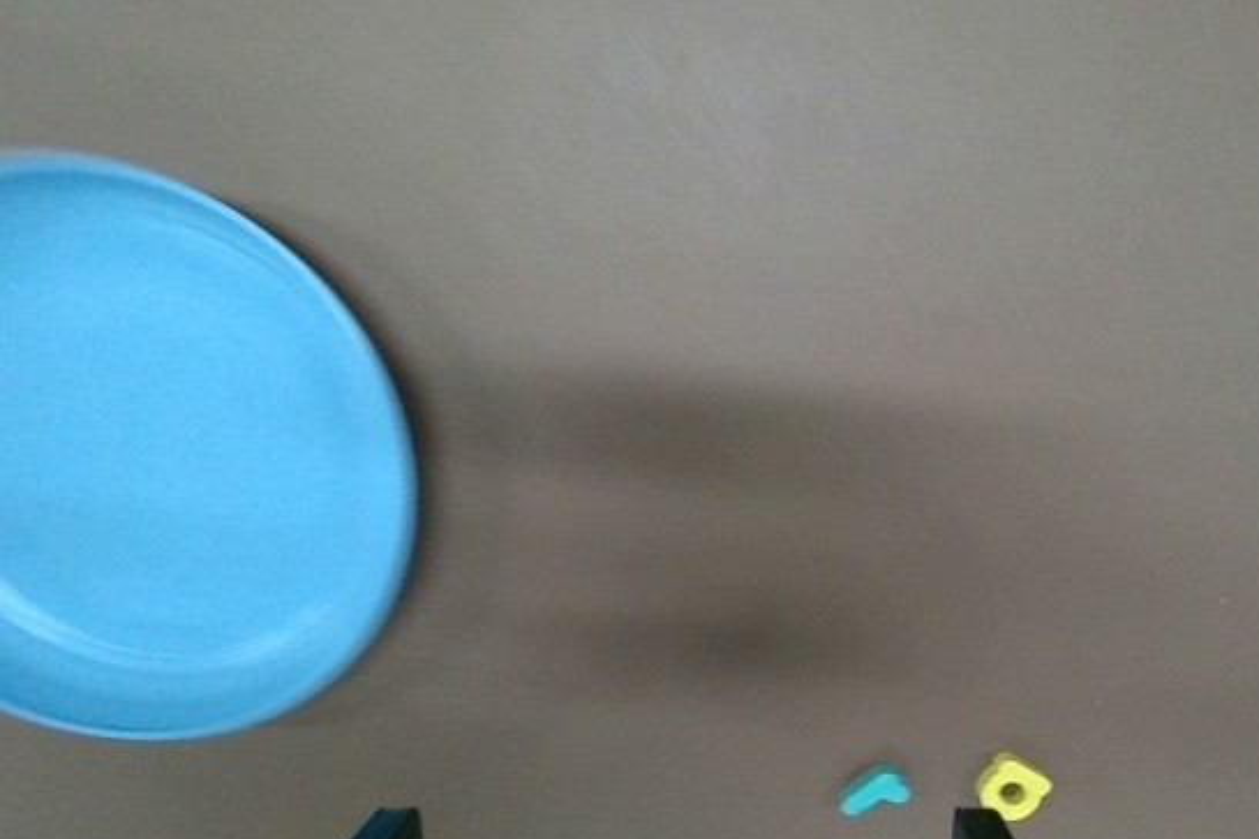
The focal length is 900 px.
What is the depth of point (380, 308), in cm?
30.9
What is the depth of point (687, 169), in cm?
30.2
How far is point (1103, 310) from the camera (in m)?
0.32
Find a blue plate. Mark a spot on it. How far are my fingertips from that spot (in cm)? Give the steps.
Where the fingertips would meet: pixel (690, 827), depth: about 16.4 cm
Blue plate: pixel (209, 465), depth: about 31.6 cm
Forward = object depth - fingertip depth = 31.6 - 16.4 = 15.2 cm
Right of the fingertips: about -18.1 cm
Down from the fingertips: about -7.0 cm
Total distance = sqrt(forward^2 + right^2 + down^2) = sqrt(15.2^2 + (-18.1)^2 + (-7.0)^2) = 24.7 cm
